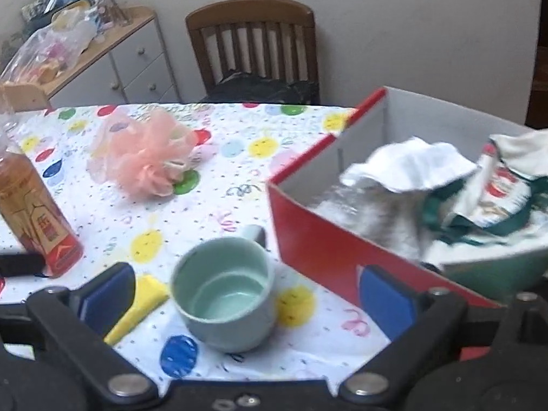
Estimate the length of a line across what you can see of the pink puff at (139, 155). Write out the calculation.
Real size ≈ 11.6 cm
Endpoints: (125, 191), (159, 108)
Size in the image = √((159 − 125)² + (191 − 108)²) = 90 px
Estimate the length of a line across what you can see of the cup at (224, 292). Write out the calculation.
Real size ≈ 10.0 cm
Endpoints: (211, 239), (240, 352)
Size in the image = √((240 − 211)² + (352 − 239)²) = 117 px
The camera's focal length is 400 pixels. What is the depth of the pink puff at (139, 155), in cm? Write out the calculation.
Depth = focal length × real size / size in the image = 400 × 11.6 / 90 = 51.6 cm
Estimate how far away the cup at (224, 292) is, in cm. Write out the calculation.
Depth = focal length × real size / size in the image = 400 × 10.0 / 117 = 34.2 cm
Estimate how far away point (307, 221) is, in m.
0.31
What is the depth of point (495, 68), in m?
1.09
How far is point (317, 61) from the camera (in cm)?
127.4
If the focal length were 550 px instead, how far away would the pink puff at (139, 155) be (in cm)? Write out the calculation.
Depth = focal length × real size / size in the image = 550 × 11.6 / 90 = 70.9 cm
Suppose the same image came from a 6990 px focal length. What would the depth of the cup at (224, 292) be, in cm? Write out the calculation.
Depth = focal length × real size / size in the image = 6990 × 10.0 / 117 = 597.4 cm
